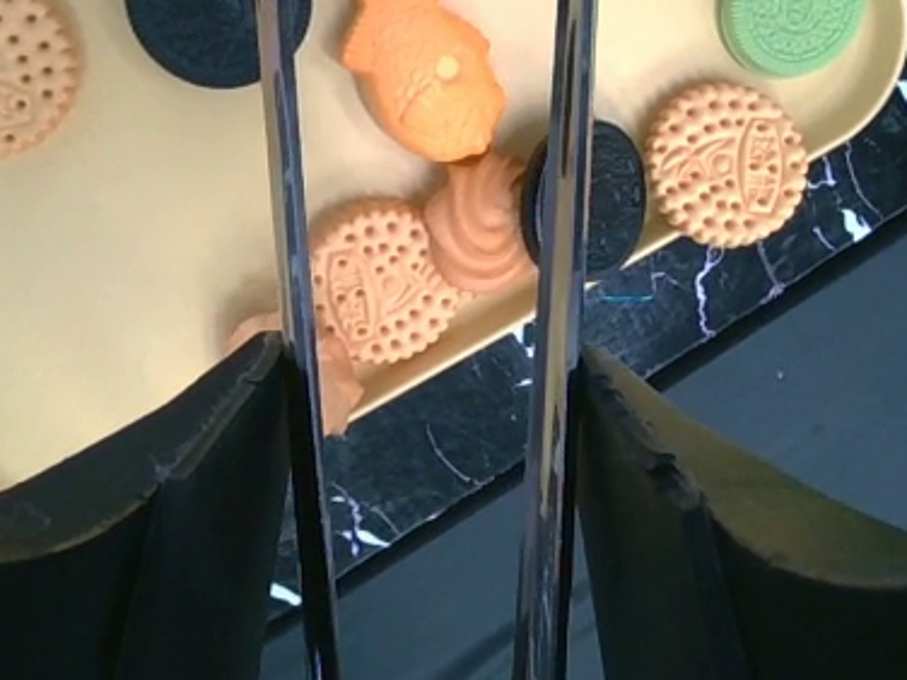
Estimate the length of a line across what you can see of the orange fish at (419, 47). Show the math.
Physical size ≈ 3.3 cm
Opposite edges: (358, 74), (471, 26)
Size in the image = √((471 − 358)² + (74 − 26)²) = 123 px
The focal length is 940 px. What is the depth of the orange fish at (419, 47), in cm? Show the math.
Depth = focal length × physical size / size in the image = 940 × 3.3 / 123 = 25.2 cm
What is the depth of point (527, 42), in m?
0.269
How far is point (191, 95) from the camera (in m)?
0.253
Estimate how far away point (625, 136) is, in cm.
27.0
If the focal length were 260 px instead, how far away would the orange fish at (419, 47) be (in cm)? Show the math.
Depth = focal length × physical size / size in the image = 260 × 3.3 / 123 = 7.0 cm
